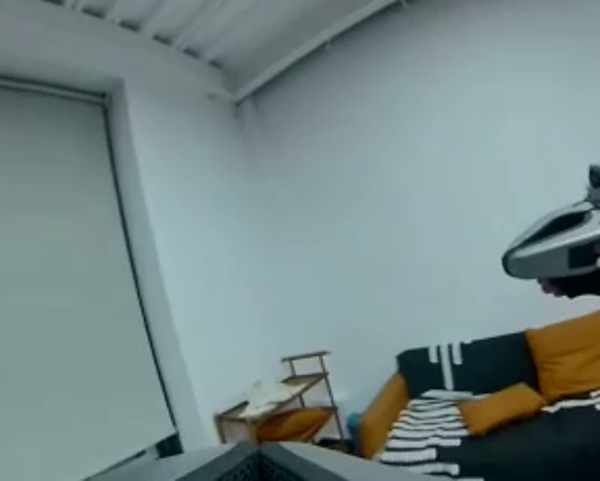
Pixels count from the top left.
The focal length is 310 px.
Quick sanity check: pixel (292,142) more than 3.7 m out from the camera? True or false?
Answer: false
What's the z-distance of pixel (511,117) from the camera?
Answer: Looking through the camera, pixel (511,117) is about 1.63 m away.
Estimate the camera's range to pixel (336,59).
Answer: The depth of pixel (336,59) is 2.12 m.
Give me the depth of pixel (440,255).
Answer: Measured from the camera, pixel (440,255) is 1.81 m away.
Depth to pixel (298,277), please.
Answer: In camera coordinates, pixel (298,277) has a depth of 2.21 m.
Compute the depth of pixel (240,215) in camera coordinates.
Answer: Looking through the camera, pixel (240,215) is about 2.02 m away.
Could you work out the distance between pixel (292,142) and pixel (440,255)?
Answer: The distance of pixel (292,142) from pixel (440,255) is about 1.24 m.
